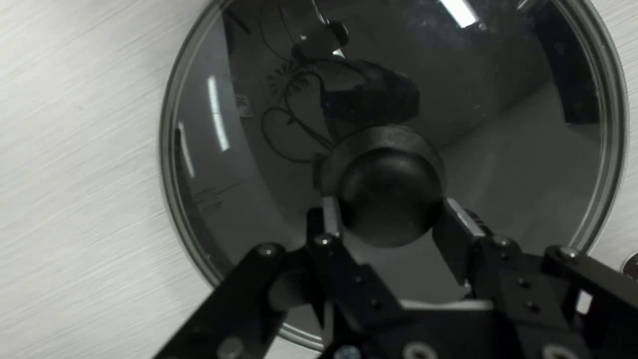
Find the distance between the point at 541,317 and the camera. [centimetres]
8.5 cm.
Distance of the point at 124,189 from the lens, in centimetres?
35.1 cm.
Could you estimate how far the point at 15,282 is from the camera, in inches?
15.2 in.
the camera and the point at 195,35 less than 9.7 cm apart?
No.
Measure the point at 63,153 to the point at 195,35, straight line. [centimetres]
22.6 cm.
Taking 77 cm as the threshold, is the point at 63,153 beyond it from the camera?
No.
